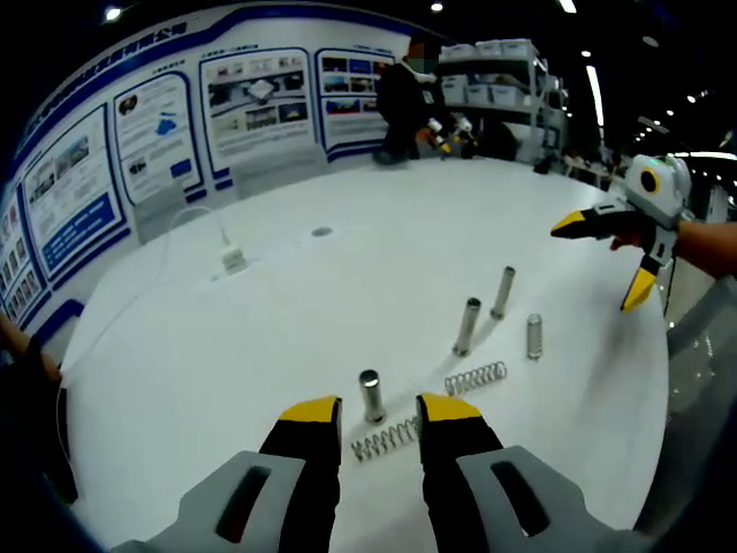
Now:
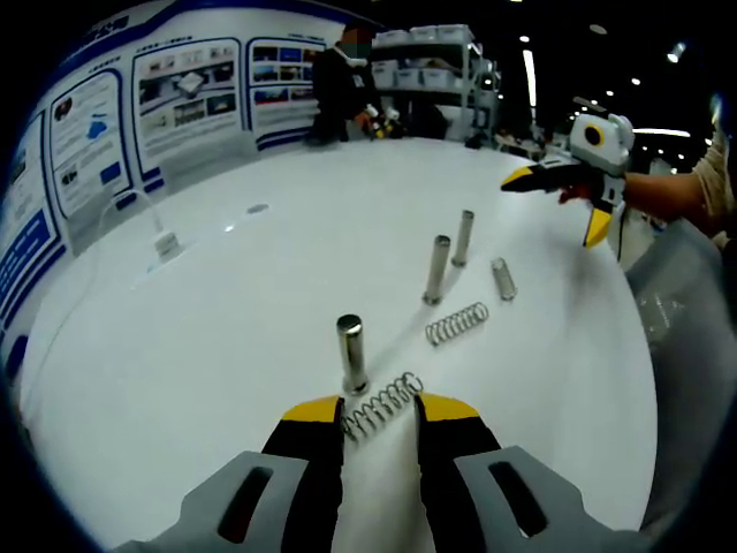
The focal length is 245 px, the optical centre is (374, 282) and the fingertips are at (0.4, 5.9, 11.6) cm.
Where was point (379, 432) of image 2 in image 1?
[391, 452]
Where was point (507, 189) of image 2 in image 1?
[556, 235]
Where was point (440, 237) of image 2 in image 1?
[472, 300]
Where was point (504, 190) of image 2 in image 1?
[554, 236]
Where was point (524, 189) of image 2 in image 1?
[574, 236]
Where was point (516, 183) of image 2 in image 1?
[566, 229]
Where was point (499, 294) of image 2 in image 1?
[526, 352]
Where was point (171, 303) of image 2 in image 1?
[232, 317]
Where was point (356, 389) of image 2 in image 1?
[374, 420]
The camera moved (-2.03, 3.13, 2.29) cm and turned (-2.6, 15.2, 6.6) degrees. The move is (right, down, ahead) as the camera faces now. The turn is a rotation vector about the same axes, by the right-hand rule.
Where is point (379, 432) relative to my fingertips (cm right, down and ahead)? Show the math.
Match in image 1: (391, 452)
Lens distortion: too large to triangulate
Depth by eye ≈ 11.6 cm
Right of the camera ≈ 0.3 cm
Down from the camera ≈ 8.2 cm
From the fingertips = (right, down, depth) − fingertips = (0.3, 8.2, 11.6) − (0.4, 5.9, 11.6) = (-0.1, 2.3, 0.0) cm
Is that point where the fingertips would close? no
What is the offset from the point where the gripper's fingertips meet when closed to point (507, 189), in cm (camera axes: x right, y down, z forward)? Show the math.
Match in image 1: (556, 235)
Lens distortion: too large to triangulate
Depth by eye ≈ 23.7 cm
Right of the camera ≈ 15.3 cm
Down from the camera ≈ -10.7 cm
From the fingertips = (right, down, depth) − fingertips = (15.3, -10.7, 23.7) − (0.4, 5.9, 11.6) = (14.9, -16.6, 12.1) cm
Is that point where the fingertips would close? no
